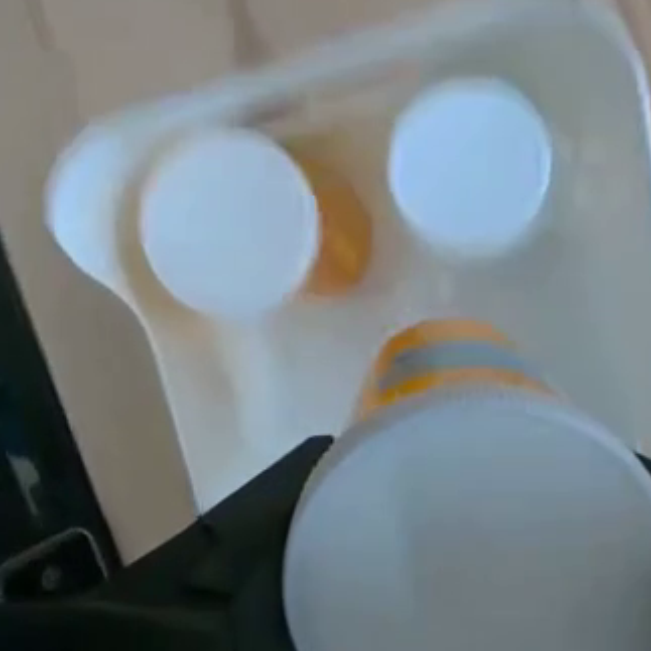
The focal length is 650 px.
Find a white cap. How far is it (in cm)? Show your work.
Pixel: (226, 204)
Endpoints: (229, 129), (229, 317)
Apparent span = 317 - 129 = 188 px
True span: about 4.5 cm
Depth = focal length * true span / apparent span = 650 * 4.5 / 188 = 15.6 cm
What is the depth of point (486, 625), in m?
0.075
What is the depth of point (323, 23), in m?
0.217
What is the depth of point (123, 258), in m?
0.161
